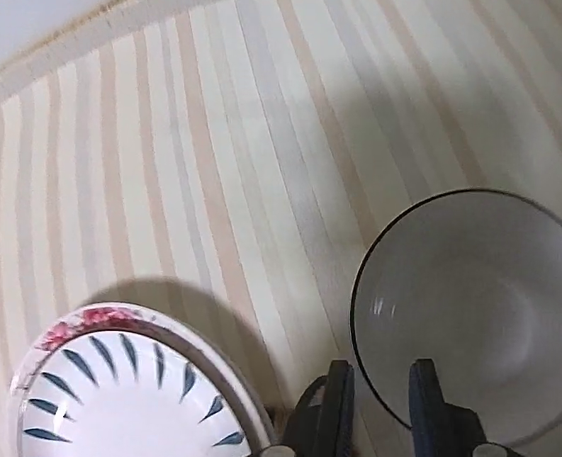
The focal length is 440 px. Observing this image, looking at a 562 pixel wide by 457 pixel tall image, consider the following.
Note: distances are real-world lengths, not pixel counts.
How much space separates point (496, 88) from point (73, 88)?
38.4 cm

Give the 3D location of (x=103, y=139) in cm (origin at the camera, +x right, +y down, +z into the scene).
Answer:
(-15.7, -7.7, 35.2)

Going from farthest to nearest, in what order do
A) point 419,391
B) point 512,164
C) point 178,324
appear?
point 512,164 > point 178,324 > point 419,391

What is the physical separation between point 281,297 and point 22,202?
0.262m

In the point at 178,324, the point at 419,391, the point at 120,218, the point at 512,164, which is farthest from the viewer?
the point at 120,218

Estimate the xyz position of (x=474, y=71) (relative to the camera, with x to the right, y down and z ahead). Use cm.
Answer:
(15.0, -13.0, 31.1)

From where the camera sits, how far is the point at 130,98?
14.16 inches

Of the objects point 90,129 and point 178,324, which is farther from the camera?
point 90,129

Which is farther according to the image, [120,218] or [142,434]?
[120,218]

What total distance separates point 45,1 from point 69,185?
0.175m

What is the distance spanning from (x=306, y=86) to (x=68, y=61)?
0.254 metres

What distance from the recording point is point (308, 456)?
79 mm

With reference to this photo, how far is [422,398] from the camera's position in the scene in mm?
90

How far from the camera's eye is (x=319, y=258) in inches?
11.26

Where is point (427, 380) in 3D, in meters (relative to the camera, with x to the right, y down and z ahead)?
(0.035, 0.037, 0.097)

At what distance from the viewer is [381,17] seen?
1.124 feet

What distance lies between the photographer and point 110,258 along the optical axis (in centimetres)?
31.6

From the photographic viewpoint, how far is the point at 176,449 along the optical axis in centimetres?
24.6

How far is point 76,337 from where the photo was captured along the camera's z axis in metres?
0.255

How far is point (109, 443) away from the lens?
0.257m

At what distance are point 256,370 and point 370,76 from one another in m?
0.234

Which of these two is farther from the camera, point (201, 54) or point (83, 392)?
point (201, 54)

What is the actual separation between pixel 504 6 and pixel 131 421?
1.499 feet
